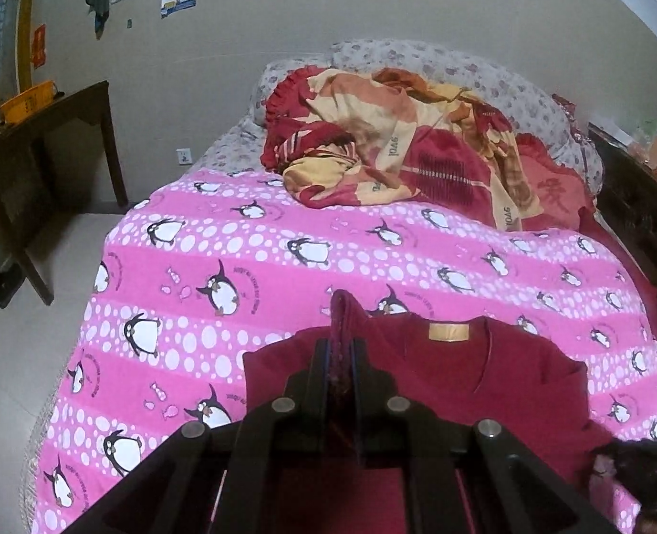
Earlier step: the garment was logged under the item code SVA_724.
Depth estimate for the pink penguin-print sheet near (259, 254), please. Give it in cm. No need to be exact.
32 cm.

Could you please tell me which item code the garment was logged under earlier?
Item code SVA_724.

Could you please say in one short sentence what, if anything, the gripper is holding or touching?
The gripper appears to be pinching a raised fold of the maroon garment.

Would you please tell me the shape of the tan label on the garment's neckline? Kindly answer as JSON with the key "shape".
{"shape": "rectangular"}

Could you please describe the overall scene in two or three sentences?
The photo shows a bedroom with a bed covered by bright, patterned bedding, and a garment is laid out on top of it. A crumpled, multicoloured cloth lies near the head of the bed, and a dark table stands on the left. The black gripper reaches in from the bottom of the view.

